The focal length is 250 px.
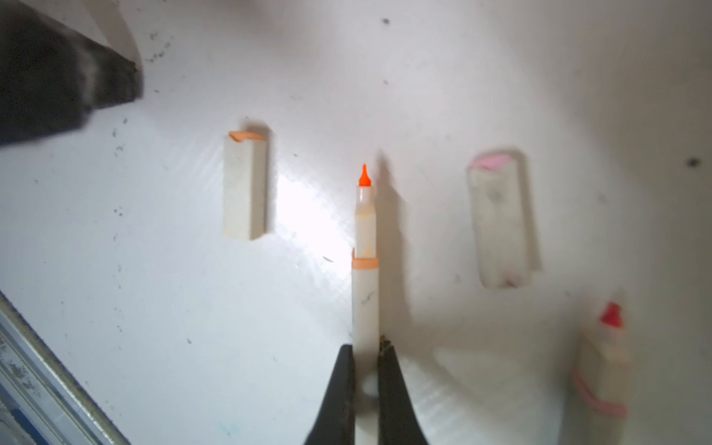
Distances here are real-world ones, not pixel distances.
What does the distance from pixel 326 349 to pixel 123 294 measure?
4.55 inches

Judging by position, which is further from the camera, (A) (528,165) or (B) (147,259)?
(B) (147,259)

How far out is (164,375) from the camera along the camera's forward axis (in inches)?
5.40

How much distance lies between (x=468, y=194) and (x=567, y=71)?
1.62 inches

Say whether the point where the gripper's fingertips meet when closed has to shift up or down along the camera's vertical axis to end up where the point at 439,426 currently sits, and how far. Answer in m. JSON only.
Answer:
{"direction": "down", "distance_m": 0.031}

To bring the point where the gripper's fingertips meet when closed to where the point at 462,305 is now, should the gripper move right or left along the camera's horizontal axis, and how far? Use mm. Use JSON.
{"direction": "right", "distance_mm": 36}

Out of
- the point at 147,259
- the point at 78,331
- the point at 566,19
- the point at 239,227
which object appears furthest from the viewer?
the point at 78,331

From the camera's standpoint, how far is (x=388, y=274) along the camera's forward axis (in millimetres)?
94

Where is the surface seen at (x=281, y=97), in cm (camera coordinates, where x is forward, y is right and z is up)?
(9.0, -3.0, 4.1)

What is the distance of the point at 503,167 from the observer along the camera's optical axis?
0.072 metres

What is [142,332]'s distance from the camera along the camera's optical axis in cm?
13.4

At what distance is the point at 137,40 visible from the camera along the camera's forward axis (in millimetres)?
100

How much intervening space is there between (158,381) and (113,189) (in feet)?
0.332

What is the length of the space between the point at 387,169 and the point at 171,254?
0.109 m

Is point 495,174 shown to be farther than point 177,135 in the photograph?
No

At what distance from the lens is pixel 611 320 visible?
0.240 ft

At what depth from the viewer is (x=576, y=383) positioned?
8.3 centimetres

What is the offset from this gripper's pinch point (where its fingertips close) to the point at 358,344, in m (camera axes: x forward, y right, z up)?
(-0.011, -0.001, 0.011)

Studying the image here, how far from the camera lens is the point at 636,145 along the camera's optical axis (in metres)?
0.070

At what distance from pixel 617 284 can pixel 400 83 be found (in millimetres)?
90

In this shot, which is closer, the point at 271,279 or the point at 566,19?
the point at 566,19

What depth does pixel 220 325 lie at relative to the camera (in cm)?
11.9

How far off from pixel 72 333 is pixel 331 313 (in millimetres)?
173

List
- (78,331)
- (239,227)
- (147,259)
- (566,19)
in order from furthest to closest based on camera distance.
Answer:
(78,331), (147,259), (239,227), (566,19)

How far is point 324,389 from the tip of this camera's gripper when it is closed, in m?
0.033

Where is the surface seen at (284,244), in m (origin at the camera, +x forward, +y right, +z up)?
(0.102, -0.033, -0.011)

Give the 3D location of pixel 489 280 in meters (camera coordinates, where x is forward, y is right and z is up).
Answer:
(0.078, 0.039, -0.019)
